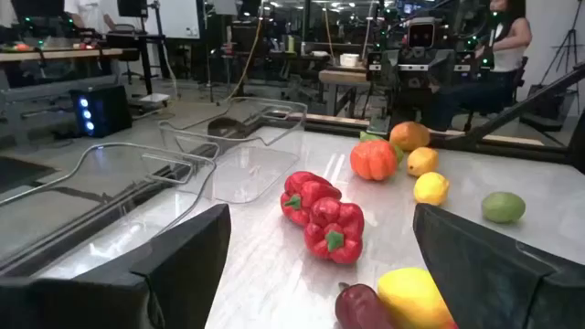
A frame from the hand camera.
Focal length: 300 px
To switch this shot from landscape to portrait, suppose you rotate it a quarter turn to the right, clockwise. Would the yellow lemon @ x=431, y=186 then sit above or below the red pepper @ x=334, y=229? Below.
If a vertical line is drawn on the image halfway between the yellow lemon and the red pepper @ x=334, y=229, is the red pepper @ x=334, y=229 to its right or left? Left.
